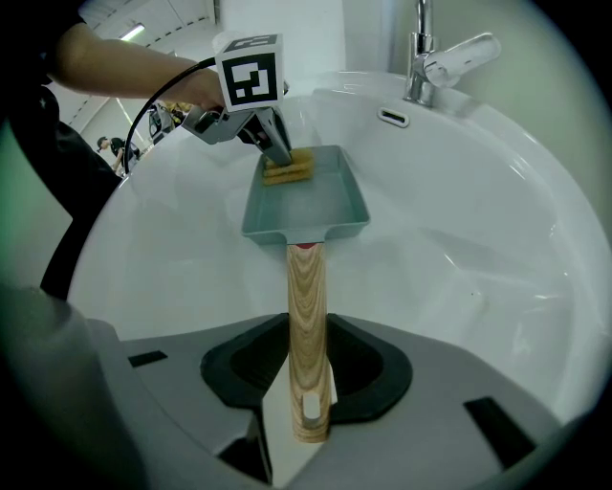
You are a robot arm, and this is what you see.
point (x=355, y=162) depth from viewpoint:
24.3 centimeters
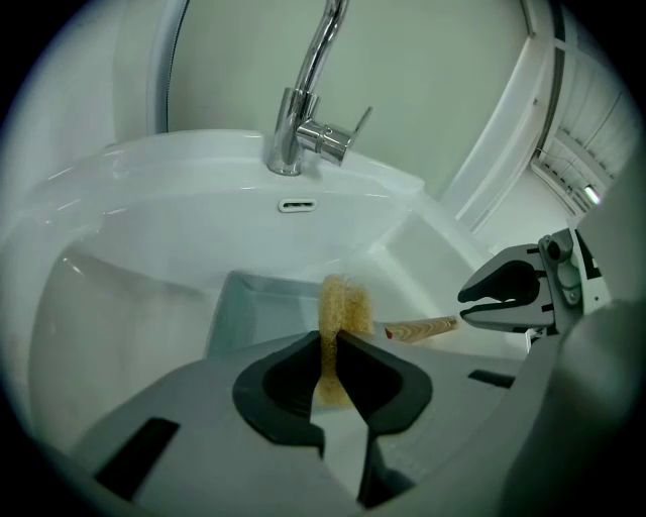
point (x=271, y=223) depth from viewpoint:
18.7 centimeters
